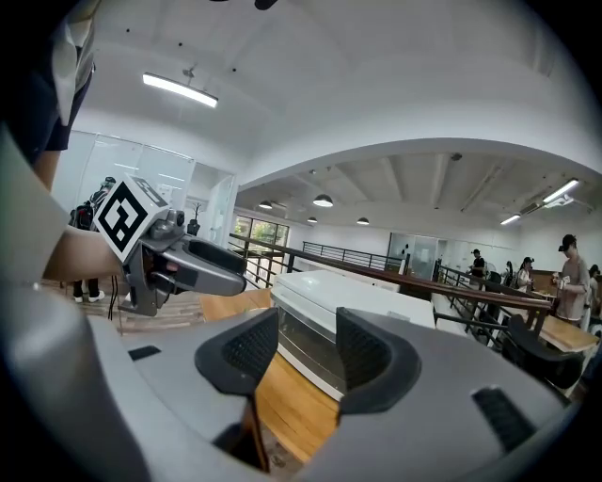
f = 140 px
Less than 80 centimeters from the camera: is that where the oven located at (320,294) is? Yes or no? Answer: yes
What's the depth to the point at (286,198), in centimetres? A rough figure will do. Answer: 566 centimeters
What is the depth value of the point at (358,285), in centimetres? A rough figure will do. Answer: 44 centimeters
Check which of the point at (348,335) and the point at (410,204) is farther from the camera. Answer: the point at (410,204)
